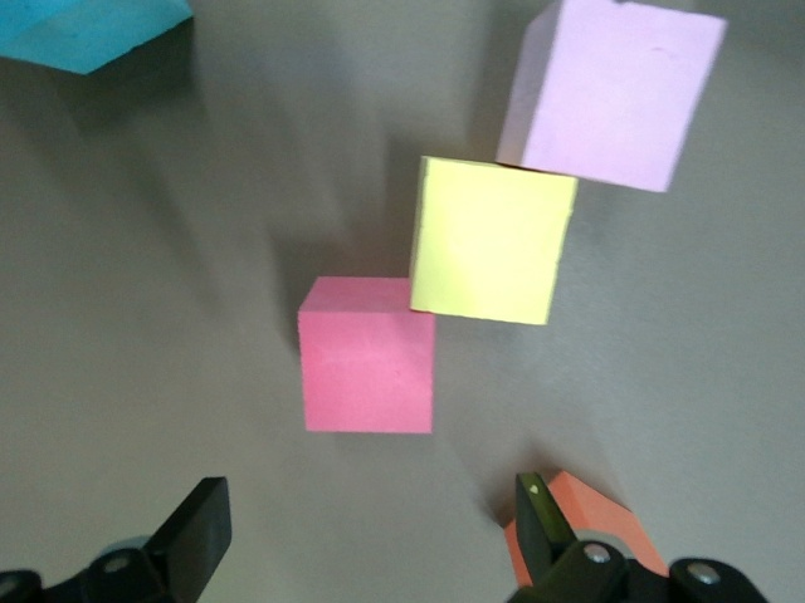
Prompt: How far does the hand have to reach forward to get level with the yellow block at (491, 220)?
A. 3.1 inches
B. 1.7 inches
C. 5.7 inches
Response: B.

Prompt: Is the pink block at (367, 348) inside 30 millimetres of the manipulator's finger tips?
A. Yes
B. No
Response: B.

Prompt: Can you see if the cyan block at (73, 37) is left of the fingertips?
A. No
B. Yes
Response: B.

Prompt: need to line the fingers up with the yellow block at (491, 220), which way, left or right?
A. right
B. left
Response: A.

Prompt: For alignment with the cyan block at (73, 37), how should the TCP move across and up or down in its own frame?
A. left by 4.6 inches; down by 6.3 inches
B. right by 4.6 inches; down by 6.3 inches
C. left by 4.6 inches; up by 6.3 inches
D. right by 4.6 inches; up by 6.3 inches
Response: C.

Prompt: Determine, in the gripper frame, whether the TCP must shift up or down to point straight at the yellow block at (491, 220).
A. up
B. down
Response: A.

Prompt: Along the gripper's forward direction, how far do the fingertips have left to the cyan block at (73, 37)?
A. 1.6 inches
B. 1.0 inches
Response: A.

